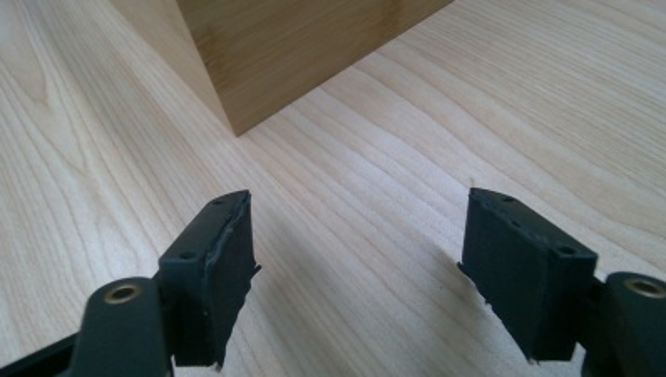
<question>What's the camera depth reading for the surface at (603, 238)? Round it. Use a full sentence.</question>
<answer>From where the picture was taken, the surface at (603, 238) is about 0.11 m away.</answer>
<question>How far from the camera would you say the surface at (225, 94) is? Round it. Use a full sentence.</question>
<answer>The camera is separated from the surface at (225, 94) by 0.12 m.</answer>
<question>Looking at this photo, what's the depth of the surface at (355, 216)? Round it. Use a full sentence.</question>
<answer>The distance between the lens and the surface at (355, 216) is 0.12 m.</answer>
<question>Okay, the surface at (283, 185) versus the surface at (7, 141): which one's closer to the camera? Use a full sentence.</question>
<answer>In the depth comparison of the surface at (283, 185) and the surface at (7, 141), the closer one is the surface at (283, 185).</answer>
<question>Please tell me the depth of the surface at (332, 166) as seen from the camera. Round it. Use a full sentence.</question>
<answer>Along the camera's viewing axis, the surface at (332, 166) is 0.13 m out.</answer>
<question>What's the as-the-crow-flies distance from the surface at (184, 203) to the surface at (7, 141)? Round it. Use a full sentence.</question>
<answer>The distance separating the surface at (184, 203) and the surface at (7, 141) is roughly 0.09 m.</answer>
<question>What is the direct line distance between the surface at (332, 166) and the surface at (225, 94)? Round it. Use a full sentence.</question>
<answer>A string stretched from the surface at (332, 166) to the surface at (225, 94) would measure 0.04 m.</answer>
<question>the depth at the surface at (184, 203)? Round it. Use a full sentence.</question>
<answer>The range from the camera to the surface at (184, 203) is 0.13 m.</answer>
